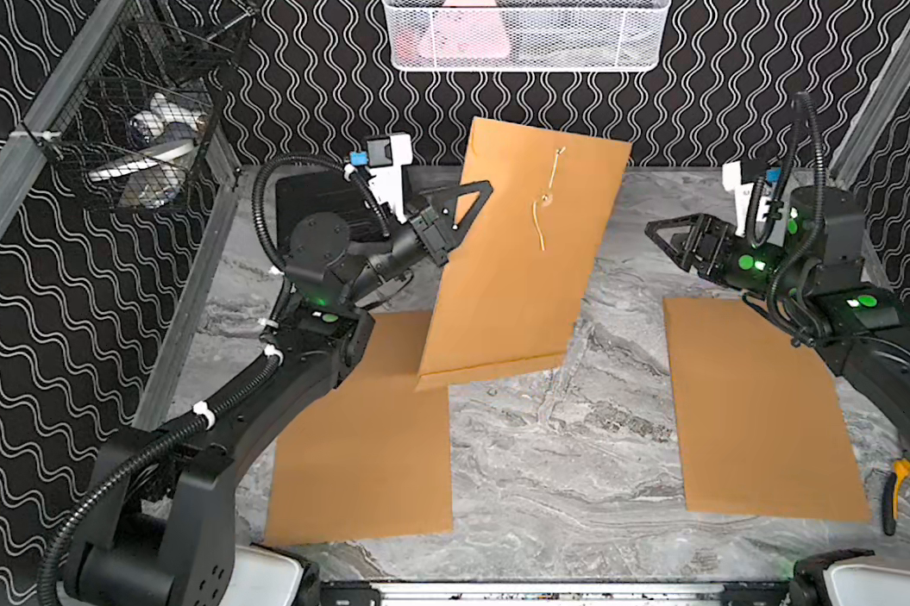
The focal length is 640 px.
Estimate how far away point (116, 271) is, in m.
0.913
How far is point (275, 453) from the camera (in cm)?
89.2
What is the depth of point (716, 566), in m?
0.798
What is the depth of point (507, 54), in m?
0.914
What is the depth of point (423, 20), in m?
0.864
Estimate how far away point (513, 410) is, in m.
0.926
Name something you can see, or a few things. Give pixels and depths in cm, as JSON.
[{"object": "yellow handled pliers", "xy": [889, 518], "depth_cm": 82.0}, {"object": "white wire mesh basket", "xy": [620, 19], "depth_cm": 87.2}, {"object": "white object in black basket", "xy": [164, 134], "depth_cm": 88.2}, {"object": "black wire mesh basket", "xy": [130, 122], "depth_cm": 85.6}, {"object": "pink triangular board", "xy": [468, 26], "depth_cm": 87.9}]
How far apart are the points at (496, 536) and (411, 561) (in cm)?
11.0
